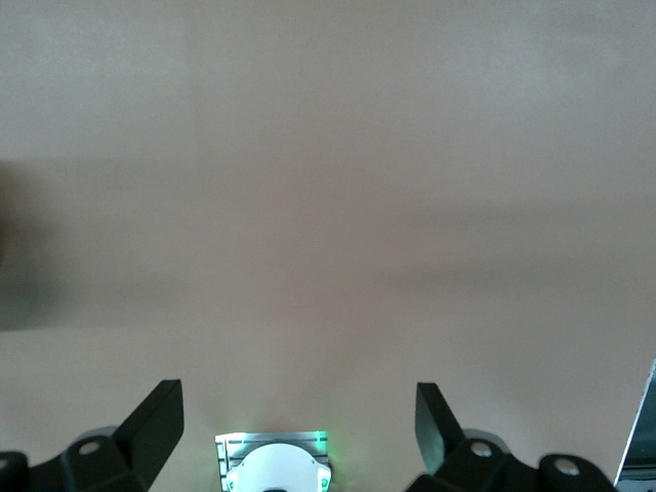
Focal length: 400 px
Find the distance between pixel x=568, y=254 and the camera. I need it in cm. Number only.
61.6
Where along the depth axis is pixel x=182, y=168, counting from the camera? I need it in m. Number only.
0.543
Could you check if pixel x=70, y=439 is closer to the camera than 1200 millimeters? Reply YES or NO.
YES
